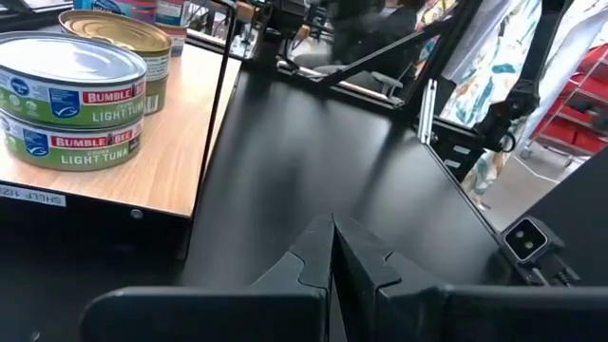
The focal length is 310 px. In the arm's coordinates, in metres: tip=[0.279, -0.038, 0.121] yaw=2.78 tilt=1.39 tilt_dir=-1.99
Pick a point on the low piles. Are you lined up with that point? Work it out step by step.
Low piles: at (71, 105)
Going straight down, the gripper lands: below the image
Error right in the image ≈ -0.147 m
Error up in the image ≈ 0.093 m
Image right, in the arm's axes = (cos(yaw), sin(yaw)) = (cos(2.78), sin(2.78)) = (-0.935, 0.354)
Image up, in the arm's axes = (-sin(yaw), cos(yaw)) = (-0.354, -0.935)
Move = error right × image right + error up × image up = -0.147 × (-0.935, 0.354) + 0.093 × (-0.354, -0.935) = (0.105, -0.139) m
New position = tip + move = (0.279, -0.038) + (0.105, -0.139) = (0.384, -0.177) m
Distance to move = √(0.105² + (-0.139)²) = 0.174 m
Lined up (within 0.02 m)? 0.174 ≥ 0.02, so no
